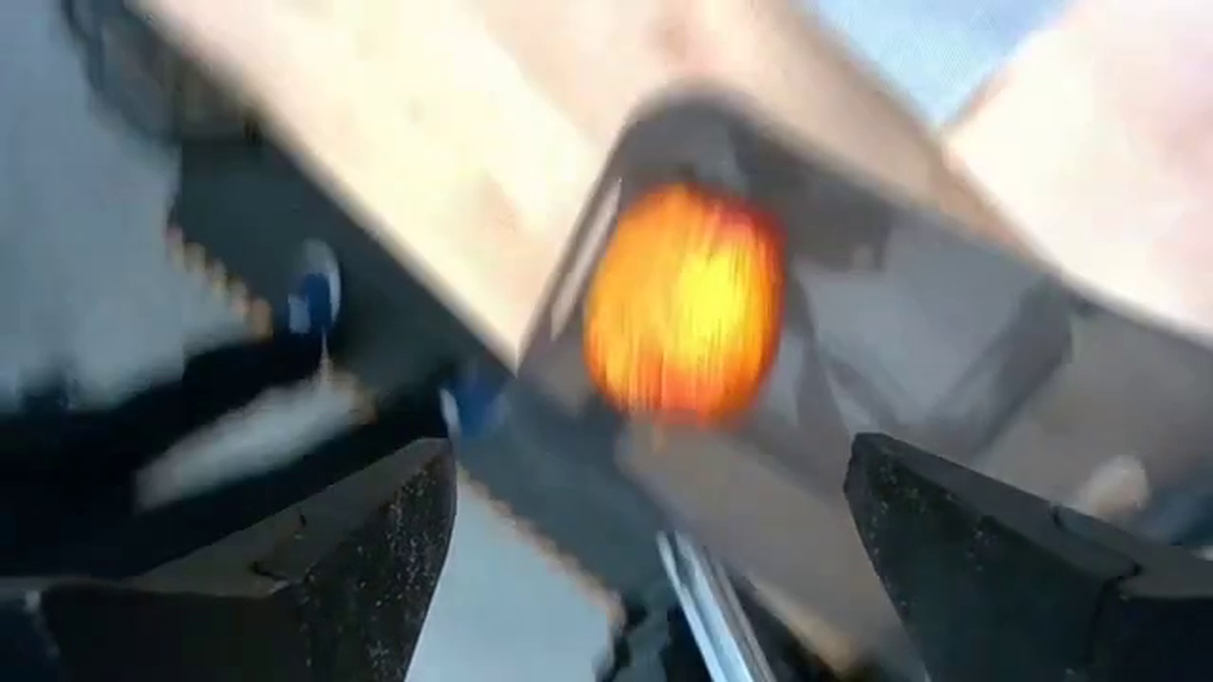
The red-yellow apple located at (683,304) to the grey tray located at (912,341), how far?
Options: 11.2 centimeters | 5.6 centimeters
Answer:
11.2 centimeters
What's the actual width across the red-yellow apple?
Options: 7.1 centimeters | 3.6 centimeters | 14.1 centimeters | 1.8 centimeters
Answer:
7.1 centimeters
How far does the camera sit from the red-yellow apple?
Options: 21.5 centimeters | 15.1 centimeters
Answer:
21.5 centimeters
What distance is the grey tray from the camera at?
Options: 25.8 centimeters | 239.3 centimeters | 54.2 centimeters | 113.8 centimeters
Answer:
25.8 centimeters
